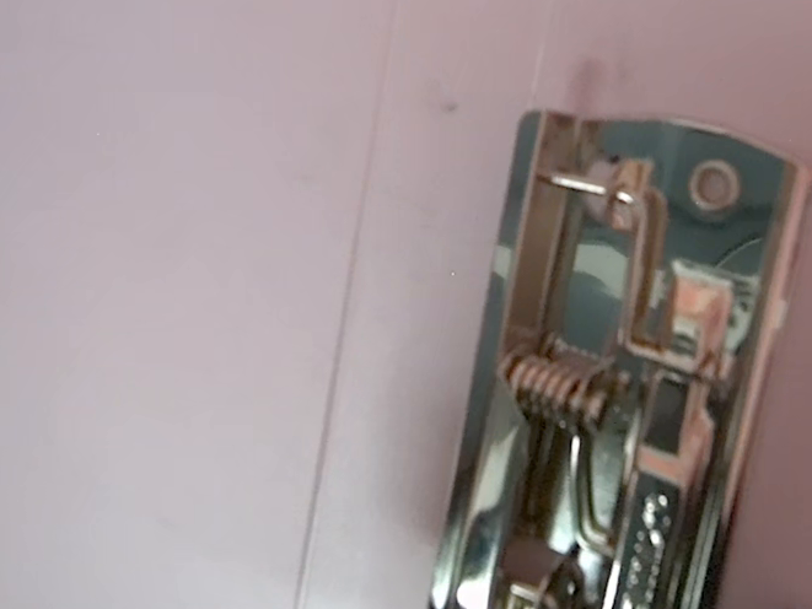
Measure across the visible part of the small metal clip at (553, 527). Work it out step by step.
Physical size ≈ 3.4 cm
Edge pixels: (450, 508), (721, 560)
Apparent size = √((721 − 450)² + (560 − 508)²) = 276 px
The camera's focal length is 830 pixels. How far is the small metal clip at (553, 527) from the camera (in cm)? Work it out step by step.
Distance from the camera = focal length × physical size / apparent size = 830 × 3.4 / 276 = 10.2 cm
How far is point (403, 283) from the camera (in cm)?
11.1
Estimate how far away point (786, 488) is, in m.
0.10
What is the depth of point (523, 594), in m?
0.10
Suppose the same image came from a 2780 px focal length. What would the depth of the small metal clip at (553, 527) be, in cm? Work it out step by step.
Distance from the camera = focal length × physical size / apparent size = 2780 × 3.4 / 276 = 34.2 cm
